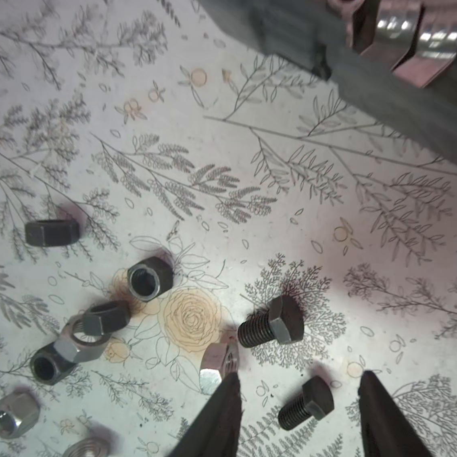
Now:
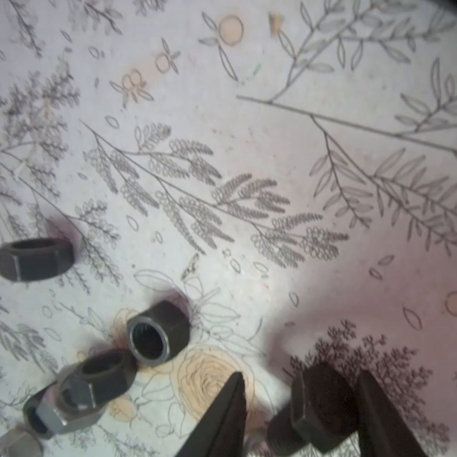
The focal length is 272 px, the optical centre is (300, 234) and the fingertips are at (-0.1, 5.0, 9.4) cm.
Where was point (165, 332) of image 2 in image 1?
[157, 273]
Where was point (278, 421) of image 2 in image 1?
[250, 322]
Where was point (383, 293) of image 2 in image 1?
[299, 232]
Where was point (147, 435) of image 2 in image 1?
[138, 370]
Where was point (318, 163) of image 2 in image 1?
[256, 155]
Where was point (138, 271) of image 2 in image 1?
[133, 238]
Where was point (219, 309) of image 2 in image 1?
[194, 258]
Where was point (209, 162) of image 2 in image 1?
[186, 158]
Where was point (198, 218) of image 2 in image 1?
[178, 195]
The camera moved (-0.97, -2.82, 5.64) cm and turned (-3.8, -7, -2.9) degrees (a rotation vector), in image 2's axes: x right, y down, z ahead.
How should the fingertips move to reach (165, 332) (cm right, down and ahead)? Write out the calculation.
Match in image 1: (157, 273)
Lens distortion: small
Without the rotation = (157, 273) rotated by (3.8, 7, 2.9) degrees = (197, 247)
Shift in y = 247 - 332 = -85 px
Pixels from centre = 247 - 234 = 13 px
Depth = (focal length * move down - pixels from centre * move ahead) / shift = (272 * (-2.82) - 13 * 5.64) / (-85) = (-767.04 - 73.32) / (-85) = -840.36 / (-85) = 9.9 cm
Right of the camera ~ -4.9 cm
Down from the camera ~ 3.3 cm
From the fingertips = (right, down, depth) - fingertips = (-4.9, 3.3, 9.9) - (-0.1, 5.0, 9.4) = (-4.8, -1.7, 0.5) cm
Would closing now pinch that exact spot? maybe
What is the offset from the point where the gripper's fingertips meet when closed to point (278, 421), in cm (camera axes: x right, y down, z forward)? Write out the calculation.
Match in image 1: (250, 322)
Lens distortion: small
Without the rotation = (250, 322) rotated by (3.8, 7, 2.9) degrees = (281, 300)
Shift in y = 300 - 421 = -121 px
Pixels from centre = 300 - 234 = 66 px
Depth = (focal length * move down - pixels from centre * move ahead) / shift = (272 * (-2.82) - 66 * 5.64) / (-121) = (-767.04 - 372.24) / (-121) = -1139.28 / (-121) = 9.4 cm
Right of the camera ~ -0.8 cm
Down from the camera ~ 6.1 cm
From the fingertips = (right, down, depth) - fingertips = (-0.8, 6.1, 9.4) - (-0.1, 5.0, 9.4) = (-0.7, 1.1, 0.0) cm
Would closing now pinch that exact spot? yes
